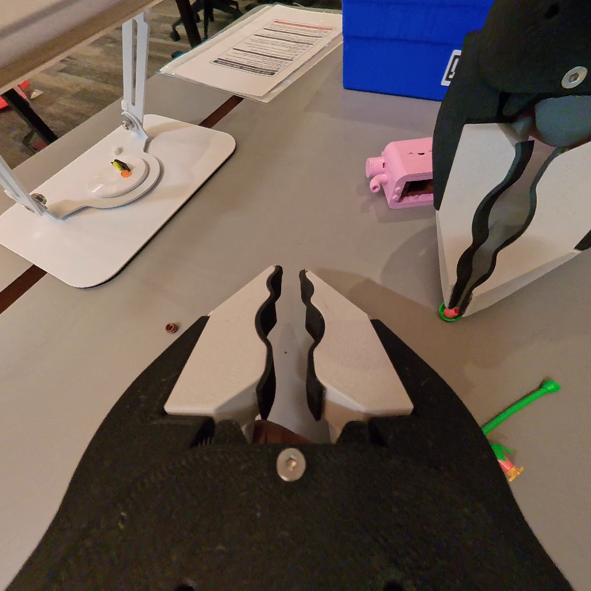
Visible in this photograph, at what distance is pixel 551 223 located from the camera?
10.5 centimetres

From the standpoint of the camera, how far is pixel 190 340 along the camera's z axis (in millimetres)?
85

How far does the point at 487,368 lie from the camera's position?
156 millimetres

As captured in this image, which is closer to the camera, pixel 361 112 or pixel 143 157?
pixel 143 157

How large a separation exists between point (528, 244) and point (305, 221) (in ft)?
0.505

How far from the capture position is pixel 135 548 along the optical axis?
4.0 centimetres

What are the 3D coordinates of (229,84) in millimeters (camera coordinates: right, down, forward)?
(-93, -299, 350)

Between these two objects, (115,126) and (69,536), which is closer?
(69,536)

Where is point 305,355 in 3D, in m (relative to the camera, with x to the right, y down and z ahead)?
(0.007, 0.041, 0.169)

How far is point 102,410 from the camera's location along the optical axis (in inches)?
6.39

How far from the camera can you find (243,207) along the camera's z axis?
9.35 inches

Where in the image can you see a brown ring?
[171,327]

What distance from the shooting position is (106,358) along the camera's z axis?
17.9 centimetres

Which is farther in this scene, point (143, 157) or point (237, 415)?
point (143, 157)

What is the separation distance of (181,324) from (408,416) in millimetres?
169

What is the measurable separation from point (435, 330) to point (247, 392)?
0.150m

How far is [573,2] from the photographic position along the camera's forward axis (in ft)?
0.263

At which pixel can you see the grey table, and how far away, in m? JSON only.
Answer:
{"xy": [287, 198], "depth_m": 0.240}

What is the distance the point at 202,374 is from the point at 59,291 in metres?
0.219
